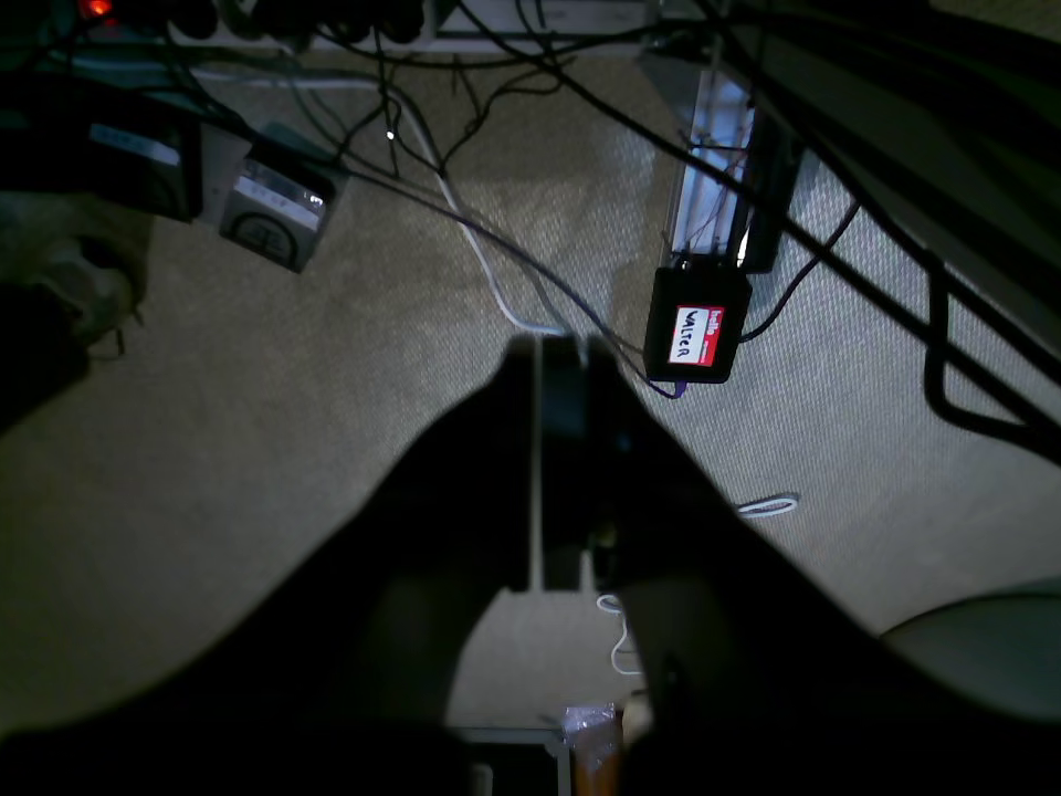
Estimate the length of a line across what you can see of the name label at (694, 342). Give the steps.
Real size ≈ 6.7 cm
Edge pixels: (691, 364), (701, 307)
Apparent size = √((701 - 691)² + (364 - 307)²) = 58 px
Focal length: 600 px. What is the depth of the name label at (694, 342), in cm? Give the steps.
Depth = focal length · real size / apparent size = 600 · 6.7 / 58 = 69.3 cm
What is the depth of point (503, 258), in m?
0.65
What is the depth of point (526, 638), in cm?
91.5
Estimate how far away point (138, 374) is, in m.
0.74
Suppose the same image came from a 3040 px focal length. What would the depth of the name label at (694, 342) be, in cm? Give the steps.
Depth = focal length · real size / apparent size = 3040 · 6.7 / 58 = 351.2 cm
